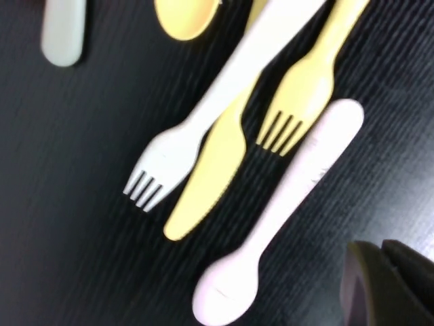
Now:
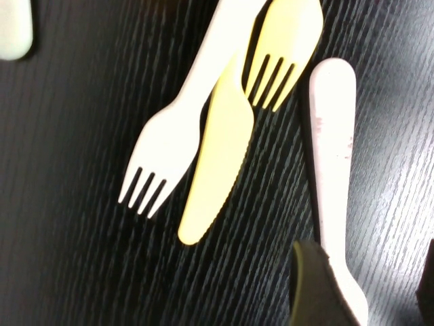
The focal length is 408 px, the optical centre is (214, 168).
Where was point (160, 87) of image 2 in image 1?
[173, 109]
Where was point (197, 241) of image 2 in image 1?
[179, 239]
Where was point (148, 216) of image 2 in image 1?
[144, 210]
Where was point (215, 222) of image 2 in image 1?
[197, 227]
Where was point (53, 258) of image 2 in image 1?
[64, 225]
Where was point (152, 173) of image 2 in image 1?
[152, 177]
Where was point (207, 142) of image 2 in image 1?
[201, 163]
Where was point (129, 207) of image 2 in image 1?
[130, 199]
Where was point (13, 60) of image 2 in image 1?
[63, 65]
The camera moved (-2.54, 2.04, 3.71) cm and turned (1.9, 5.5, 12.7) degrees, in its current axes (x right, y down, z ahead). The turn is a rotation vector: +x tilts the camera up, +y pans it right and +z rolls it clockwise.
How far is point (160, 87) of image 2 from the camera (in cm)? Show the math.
Same point in image 1: (173, 109)
Lens distortion: small
Without the rotation = (173, 109) rotated by (-1.9, -5.5, -12.7) degrees = (123, 137)
Disparity in y = 137 - 87 = 50 px
Pixels from centre = 137 - 168 = -31 px
Depth = (focal length × move down - pixels from centre × move ahead) / disparity = (408 × 2.04 - (-31) × 3.71) / 50 = (832.32 - (-115.01)) / 50 = 947.33 / 50 = 18.9 cm
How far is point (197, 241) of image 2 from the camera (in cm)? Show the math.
Same point in image 1: (179, 239)
Lens distortion: small
Without the rotation = (179, 239) rotated by (-1.9, -5.5, -12.7) degrees = (157, 264)
Disparity in x = 157 - 197 = -40 px
Pixels from centre = 157 - 214 = -57 px
Depth = (focal length × move right - pixels from centre × move ahead) / disparity = (408 × (-2.54) - (-57) × 3.71) / (-40) = (-1036.32 - (-211.47)) / (-40) = -824.85 / (-40) = 20.6 cm
